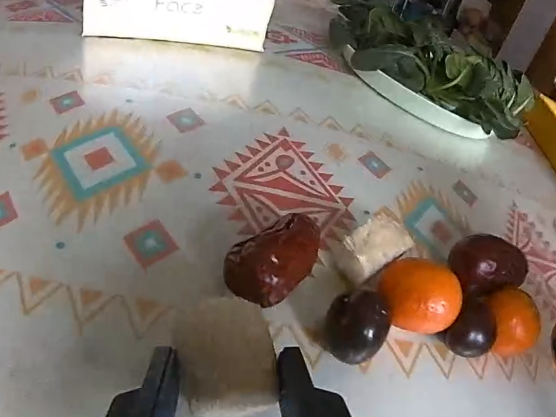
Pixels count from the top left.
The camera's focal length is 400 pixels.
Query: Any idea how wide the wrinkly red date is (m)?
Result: 0.024 m
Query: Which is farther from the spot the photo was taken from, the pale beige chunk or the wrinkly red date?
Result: the wrinkly red date
